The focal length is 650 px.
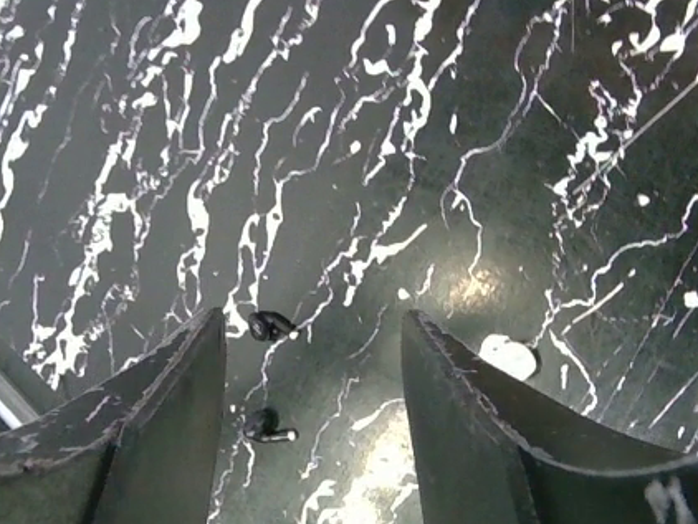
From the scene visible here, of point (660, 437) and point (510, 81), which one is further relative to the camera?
point (510, 81)

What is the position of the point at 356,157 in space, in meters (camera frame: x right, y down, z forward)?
(0.004, -0.061, 0.375)

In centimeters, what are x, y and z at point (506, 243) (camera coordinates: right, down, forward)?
(7.9, -0.9, 32.9)

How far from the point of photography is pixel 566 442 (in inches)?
2.97

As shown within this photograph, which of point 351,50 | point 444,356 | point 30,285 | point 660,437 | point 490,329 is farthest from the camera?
point 30,285

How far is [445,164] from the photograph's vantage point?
1.142 feet

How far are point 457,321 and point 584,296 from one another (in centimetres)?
6.3

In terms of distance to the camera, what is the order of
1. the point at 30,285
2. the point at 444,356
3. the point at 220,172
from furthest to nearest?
the point at 30,285 > the point at 220,172 > the point at 444,356

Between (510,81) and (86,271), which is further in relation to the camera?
(86,271)

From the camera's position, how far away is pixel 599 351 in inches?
11.99

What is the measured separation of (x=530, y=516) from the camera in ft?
0.198

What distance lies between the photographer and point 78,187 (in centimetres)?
48.9

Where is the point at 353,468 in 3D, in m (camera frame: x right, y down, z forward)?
(0.002, 0.113, 0.358)

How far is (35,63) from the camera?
0.531 metres

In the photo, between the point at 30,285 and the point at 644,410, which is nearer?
the point at 644,410

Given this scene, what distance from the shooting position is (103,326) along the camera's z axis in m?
0.462

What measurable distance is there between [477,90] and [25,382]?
1.321 feet

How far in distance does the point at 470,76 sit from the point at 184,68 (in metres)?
0.210

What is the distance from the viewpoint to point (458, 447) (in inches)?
3.50

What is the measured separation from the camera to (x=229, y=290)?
41.0cm

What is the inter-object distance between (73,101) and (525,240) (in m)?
0.373

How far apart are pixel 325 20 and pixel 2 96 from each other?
0.331 meters

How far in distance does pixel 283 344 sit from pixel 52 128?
28.6 centimetres
